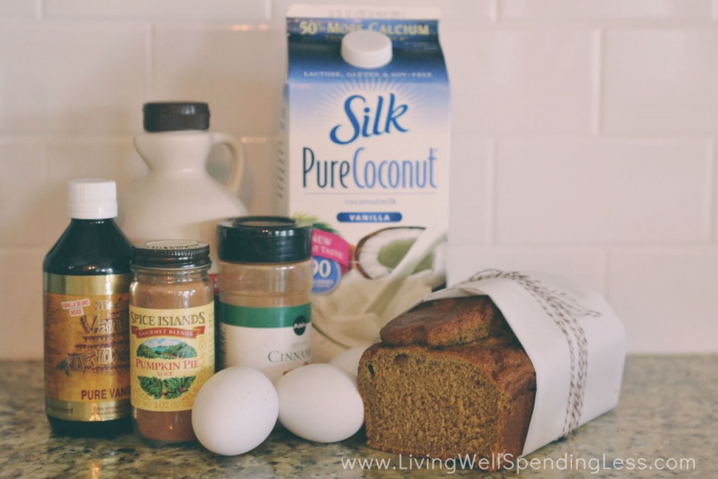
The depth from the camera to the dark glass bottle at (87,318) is 67.5 cm.
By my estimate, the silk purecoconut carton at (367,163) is 74.5 cm from the camera.
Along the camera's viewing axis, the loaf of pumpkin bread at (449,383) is 66.4 cm out.
